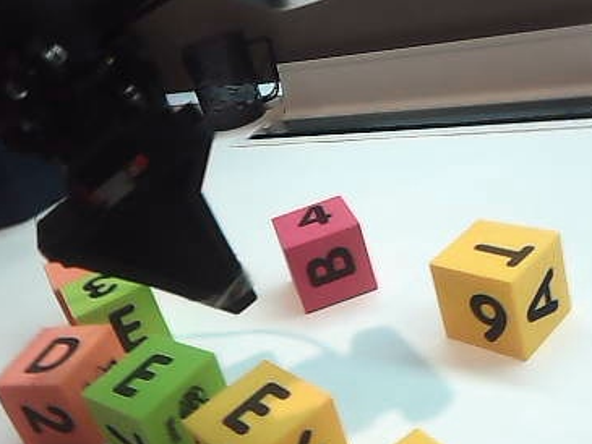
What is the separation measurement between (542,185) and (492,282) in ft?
0.655

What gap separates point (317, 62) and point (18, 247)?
1.225 ft

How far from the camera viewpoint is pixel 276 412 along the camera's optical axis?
1.059 feet

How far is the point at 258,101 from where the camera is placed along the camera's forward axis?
893mm

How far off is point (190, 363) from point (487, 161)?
333 millimetres

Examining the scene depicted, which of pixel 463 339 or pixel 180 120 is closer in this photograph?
pixel 180 120

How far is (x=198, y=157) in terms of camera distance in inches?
8.76

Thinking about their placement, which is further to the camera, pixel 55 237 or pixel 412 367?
pixel 412 367

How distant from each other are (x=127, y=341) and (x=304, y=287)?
0.118 meters

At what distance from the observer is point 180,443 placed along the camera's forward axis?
36.8 cm

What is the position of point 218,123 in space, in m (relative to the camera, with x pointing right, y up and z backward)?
(-0.093, 0.118, -0.885)

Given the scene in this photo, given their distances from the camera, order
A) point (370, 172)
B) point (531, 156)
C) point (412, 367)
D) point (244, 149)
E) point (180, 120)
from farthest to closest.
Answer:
point (244, 149)
point (370, 172)
point (531, 156)
point (412, 367)
point (180, 120)

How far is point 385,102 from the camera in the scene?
805 millimetres

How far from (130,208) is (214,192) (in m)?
0.485

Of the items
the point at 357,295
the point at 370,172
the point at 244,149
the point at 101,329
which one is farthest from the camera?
the point at 244,149

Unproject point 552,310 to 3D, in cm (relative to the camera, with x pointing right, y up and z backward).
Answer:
(13.6, -4.7, -39.0)

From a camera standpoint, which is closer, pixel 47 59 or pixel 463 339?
pixel 47 59

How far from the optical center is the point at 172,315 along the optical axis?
526 millimetres

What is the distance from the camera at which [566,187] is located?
1.730ft

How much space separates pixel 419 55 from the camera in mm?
764

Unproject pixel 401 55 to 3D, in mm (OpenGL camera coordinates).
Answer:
(111, 175, -774)

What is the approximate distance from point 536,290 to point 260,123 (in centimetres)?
53.9

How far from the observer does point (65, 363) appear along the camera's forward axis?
0.408 meters
